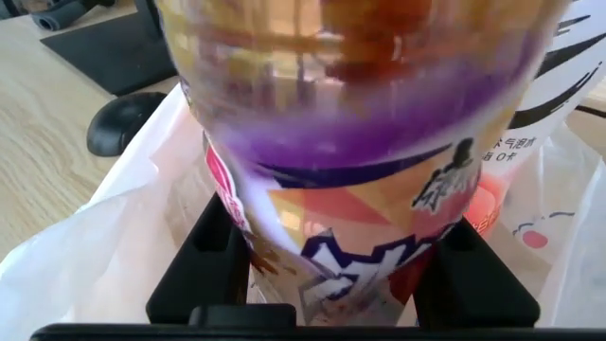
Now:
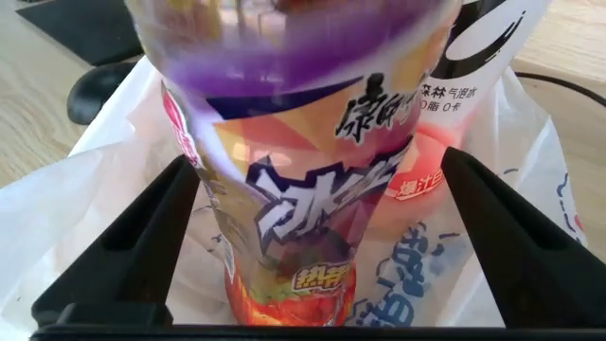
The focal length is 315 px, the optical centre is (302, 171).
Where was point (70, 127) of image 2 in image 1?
[89, 159]
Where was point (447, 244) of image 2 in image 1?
hidden
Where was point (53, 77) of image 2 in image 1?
[73, 106]
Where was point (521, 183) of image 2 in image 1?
[577, 231]
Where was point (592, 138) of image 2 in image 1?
out of view
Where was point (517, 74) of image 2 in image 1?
hidden
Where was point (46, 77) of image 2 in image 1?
[67, 106]
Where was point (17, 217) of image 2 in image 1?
[39, 270]
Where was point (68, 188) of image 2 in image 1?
[91, 235]
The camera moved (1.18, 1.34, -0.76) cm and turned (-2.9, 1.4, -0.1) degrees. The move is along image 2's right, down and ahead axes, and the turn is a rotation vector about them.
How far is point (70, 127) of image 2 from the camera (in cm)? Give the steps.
In image 1: (89, 159)
Lens distortion: small
Without the rotation = (89, 159) rotated by (2.9, -1.4, 0.1) degrees = (77, 142)
Disparity in y = 142 - 127 = 15 px
Pixels from centre = 142 - 171 = -29 px
Depth = (focal length * move down - pixels from centre * move ahead) / disparity = (315 * 1.34 - (-29) * (-0.76)) / 15 = (422.1 - 22.04) / 15 = 400.06 / 15 = 26.7 cm
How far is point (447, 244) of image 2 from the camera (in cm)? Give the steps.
In image 1: hidden, so can't triangulate
Estimated depth: about 16.7 cm
